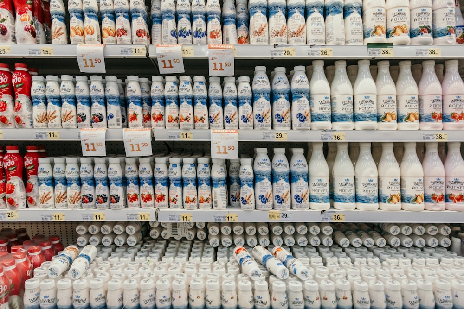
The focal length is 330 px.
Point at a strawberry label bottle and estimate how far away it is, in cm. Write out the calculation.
Position in the image: (22, 96)
Endpoints: (21, 64), (23, 127)
Size in the image = √((23 - 21)² + (127 - 64)²) = 63 px
Physical size ≈ 22.8 cm
Distance = focal length × physical size / size in the image = 330 × 22.8 / 63 = 119.4 cm
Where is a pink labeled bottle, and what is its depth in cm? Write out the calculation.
Position in the image: (433, 178)
Endpoints: (431, 141), (435, 210)
Size in the image = √((435 - 431)² + (210 - 141)²) = 69 px
Physical size ≈ 24.7 cm
Distance = focal length × physical size / size in the image = 330 × 24.7 / 69 = 118.1 cm
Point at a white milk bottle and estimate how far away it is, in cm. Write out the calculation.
Position in the image: (365, 98)
Endpoints: (363, 59), (366, 129)
Size in the image = √((366 - 363)² + (129 - 59)²) = 70 px
Physical size ≈ 24.6 cm
Distance = focal length × physical size / size in the image = 330 × 24.6 / 70 = 116.0 cm
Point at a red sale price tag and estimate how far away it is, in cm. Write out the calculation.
Position in the image: (221, 60)
Endpoints: (218, 45), (224, 75)
Size in the image = √((224 - 218)² + (75 - 45)²) = 31 px
Physical size ≈ 10.8 cm
Distance = focal length × physical size / size in the image = 330 × 10.8 / 31 = 115.0 cm
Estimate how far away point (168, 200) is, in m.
1.217
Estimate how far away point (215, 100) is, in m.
1.192
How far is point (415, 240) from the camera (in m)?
1.242
